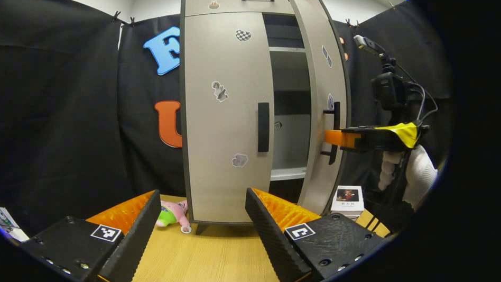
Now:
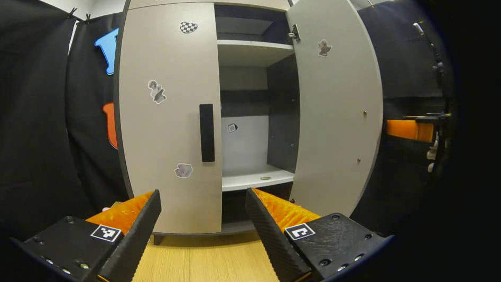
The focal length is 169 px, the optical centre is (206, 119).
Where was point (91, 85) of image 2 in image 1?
[142, 85]
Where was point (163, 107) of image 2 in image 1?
[225, 104]
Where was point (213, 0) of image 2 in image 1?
[260, 10]
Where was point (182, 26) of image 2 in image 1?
[237, 34]
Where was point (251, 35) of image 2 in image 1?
[293, 39]
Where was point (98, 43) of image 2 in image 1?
[146, 45]
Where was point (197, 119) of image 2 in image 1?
[255, 115]
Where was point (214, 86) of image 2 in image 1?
[268, 87]
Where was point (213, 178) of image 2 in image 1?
[264, 167]
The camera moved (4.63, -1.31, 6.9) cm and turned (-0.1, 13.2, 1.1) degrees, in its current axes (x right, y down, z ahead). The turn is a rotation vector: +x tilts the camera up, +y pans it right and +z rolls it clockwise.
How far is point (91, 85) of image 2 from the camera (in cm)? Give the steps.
In image 1: (142, 85)
Lens distortion: too large to triangulate
Depth by eye ≈ 78.1 cm
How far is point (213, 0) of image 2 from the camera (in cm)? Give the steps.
In image 1: (260, 10)
Lens distortion: too large to triangulate
Depth by eye ≈ 35.8 cm
